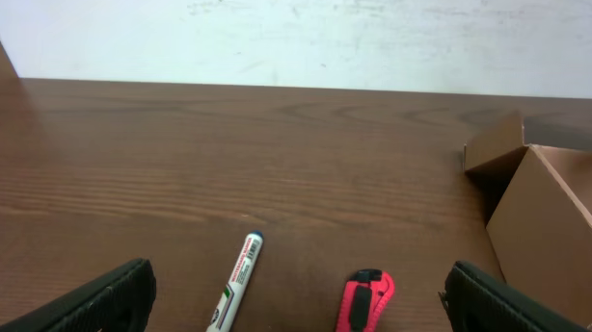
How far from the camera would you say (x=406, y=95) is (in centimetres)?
57.4

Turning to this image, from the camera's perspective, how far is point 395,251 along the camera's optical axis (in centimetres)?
28.9

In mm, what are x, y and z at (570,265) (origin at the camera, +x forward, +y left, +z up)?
(192, -171, -62)

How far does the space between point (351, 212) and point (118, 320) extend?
27.0cm

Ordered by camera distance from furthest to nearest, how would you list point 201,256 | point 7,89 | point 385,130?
point 7,89, point 385,130, point 201,256

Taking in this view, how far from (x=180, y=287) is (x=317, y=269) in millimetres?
115

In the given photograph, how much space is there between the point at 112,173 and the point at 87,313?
13.87 inches

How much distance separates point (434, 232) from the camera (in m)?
0.309

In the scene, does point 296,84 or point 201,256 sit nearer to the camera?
point 201,256

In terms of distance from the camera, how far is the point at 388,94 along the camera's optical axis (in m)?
0.577

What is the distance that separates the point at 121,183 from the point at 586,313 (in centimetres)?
41.6

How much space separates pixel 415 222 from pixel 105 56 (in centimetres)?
59.8

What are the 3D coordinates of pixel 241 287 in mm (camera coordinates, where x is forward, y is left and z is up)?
(242, 42, -94)

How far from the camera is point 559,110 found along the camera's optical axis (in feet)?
1.787

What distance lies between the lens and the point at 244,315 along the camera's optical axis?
0.238 m

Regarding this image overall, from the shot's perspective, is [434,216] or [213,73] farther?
[213,73]

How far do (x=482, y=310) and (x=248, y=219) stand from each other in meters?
0.259

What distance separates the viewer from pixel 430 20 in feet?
1.666

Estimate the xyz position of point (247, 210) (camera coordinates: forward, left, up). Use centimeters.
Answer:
(33.0, 5.1, -4.7)

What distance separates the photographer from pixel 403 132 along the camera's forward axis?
46.6 cm

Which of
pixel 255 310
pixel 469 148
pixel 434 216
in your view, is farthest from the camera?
pixel 469 148

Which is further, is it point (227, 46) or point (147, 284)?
point (227, 46)

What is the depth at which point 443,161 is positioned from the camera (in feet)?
1.345
